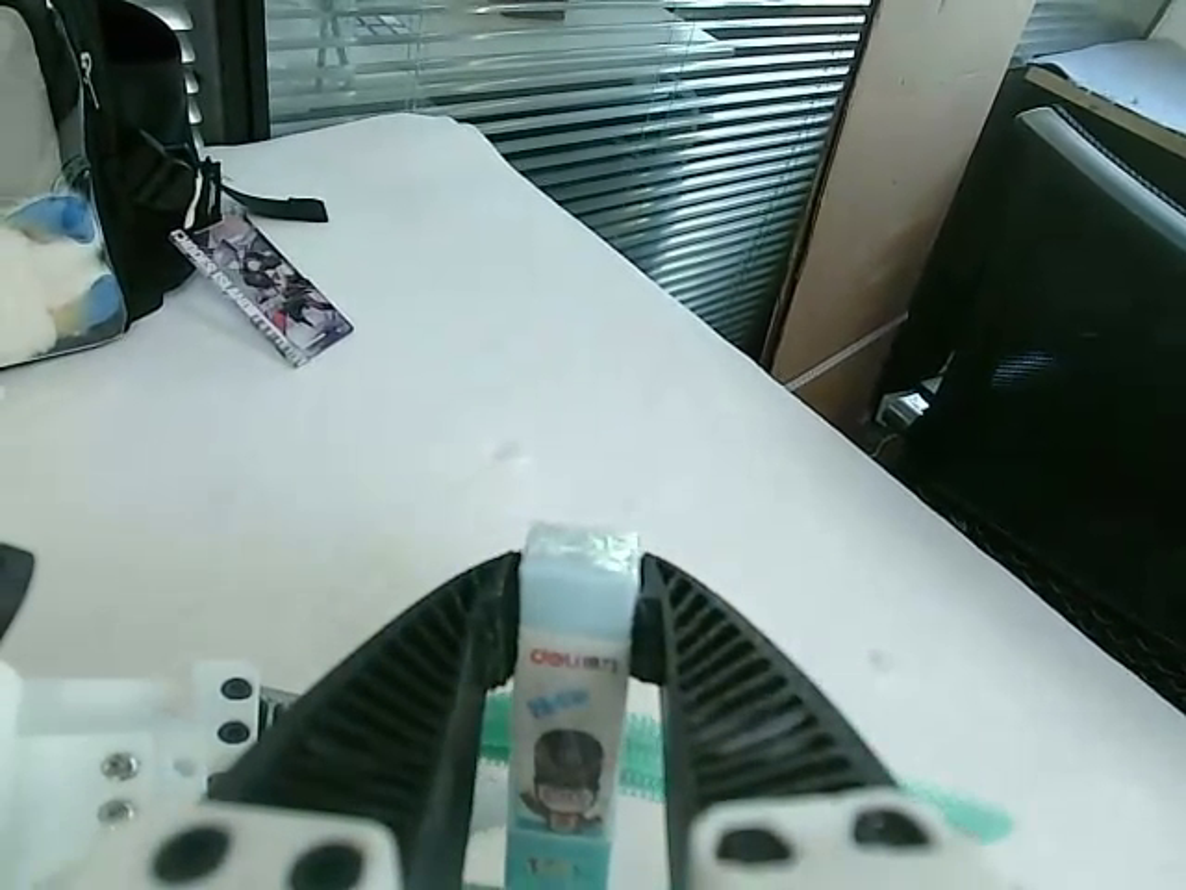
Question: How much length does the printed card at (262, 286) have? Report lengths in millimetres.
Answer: About 101 millimetres, I think.

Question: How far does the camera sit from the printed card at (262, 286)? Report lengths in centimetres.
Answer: 51.2 centimetres or so.

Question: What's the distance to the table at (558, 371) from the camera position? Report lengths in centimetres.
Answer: Looks like 55.3 centimetres.

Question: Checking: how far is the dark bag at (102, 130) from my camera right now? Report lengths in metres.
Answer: About 0.422 metres.

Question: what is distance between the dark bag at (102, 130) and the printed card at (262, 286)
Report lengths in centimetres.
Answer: It's about 11.8 centimetres.

